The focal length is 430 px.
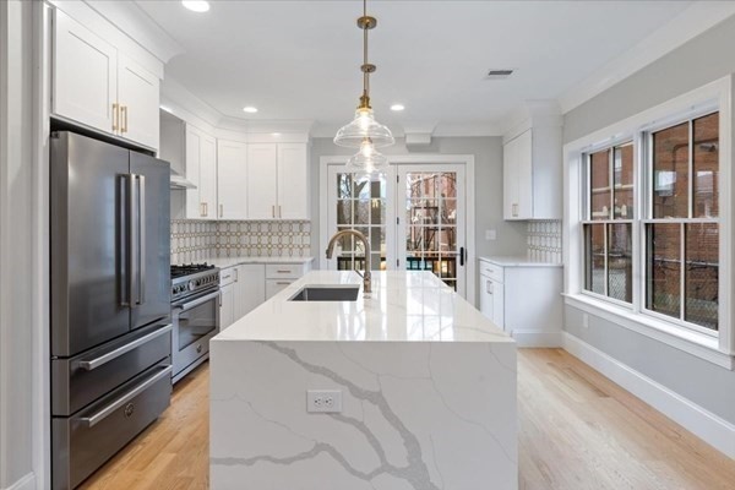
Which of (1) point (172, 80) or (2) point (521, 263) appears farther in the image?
(2) point (521, 263)

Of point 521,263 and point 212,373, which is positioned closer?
point 212,373

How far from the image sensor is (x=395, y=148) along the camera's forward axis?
17.7 feet

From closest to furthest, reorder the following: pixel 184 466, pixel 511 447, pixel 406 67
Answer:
pixel 511 447 < pixel 184 466 < pixel 406 67

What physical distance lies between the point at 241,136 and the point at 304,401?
4.20 m

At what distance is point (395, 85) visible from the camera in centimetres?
380

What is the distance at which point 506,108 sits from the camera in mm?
4629

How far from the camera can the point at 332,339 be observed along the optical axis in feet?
5.05

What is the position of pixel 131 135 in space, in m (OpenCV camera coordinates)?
(-1.40, -0.65, 2.54)

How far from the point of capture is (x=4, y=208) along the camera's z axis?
1767mm

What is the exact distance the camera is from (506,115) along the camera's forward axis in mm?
4906

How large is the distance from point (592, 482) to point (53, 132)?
303cm

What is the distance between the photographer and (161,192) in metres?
2.68

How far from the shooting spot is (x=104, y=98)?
7.59 ft

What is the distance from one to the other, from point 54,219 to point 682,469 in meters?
3.30

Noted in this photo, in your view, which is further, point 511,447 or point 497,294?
point 497,294

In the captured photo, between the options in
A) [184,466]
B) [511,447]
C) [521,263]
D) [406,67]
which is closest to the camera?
[511,447]

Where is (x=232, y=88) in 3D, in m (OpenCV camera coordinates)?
(-1.24, -1.43, 3.94)

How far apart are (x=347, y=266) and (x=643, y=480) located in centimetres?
385

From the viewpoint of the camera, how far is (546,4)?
2.48 metres

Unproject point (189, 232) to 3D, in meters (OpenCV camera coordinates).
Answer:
(-1.94, -0.14, 4.68)

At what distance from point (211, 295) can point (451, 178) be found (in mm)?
3217

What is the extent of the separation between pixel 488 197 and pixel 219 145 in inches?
129
